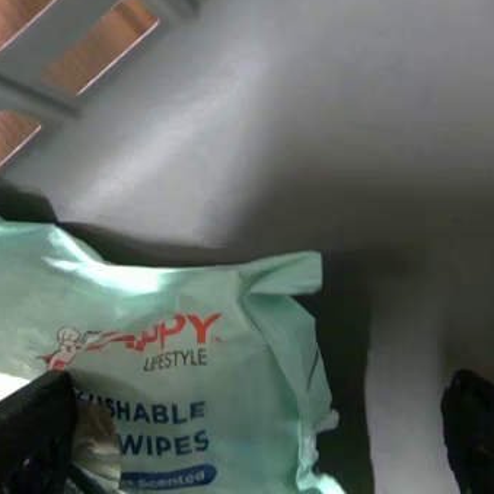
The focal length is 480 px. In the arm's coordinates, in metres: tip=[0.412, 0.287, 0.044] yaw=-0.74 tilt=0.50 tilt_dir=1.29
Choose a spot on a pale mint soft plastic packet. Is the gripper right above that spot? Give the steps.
Pale mint soft plastic packet: pixel (184, 347)
Going straight down, the gripper lands at: (249, 399)
Offset right in the picture ≈ -0.011 m
Offset up in the picture ≈ 0.012 m
Picture right, in the arm's axes = (cos(yaw), sin(yaw)) = (cos(-0.74), sin(-0.74)) = (0.738, -0.674)
Picture up, in the arm's axes = (-sin(yaw), cos(yaw)) = (0.674, 0.738)
Move = offset right × picture right + offset up × picture up = -0.011 × (0.738, -0.674) + 0.012 × (0.674, 0.738) = (0.000, 0.016) m
New position = tip + move = (0.412, 0.287) + (0.000, 0.016) = (0.412, 0.303) m
Distance to move = √(0.000² + 0.016²) = 0.016 m
Lined up (within 0.02 m)? 0.016 < 0.02, so yes
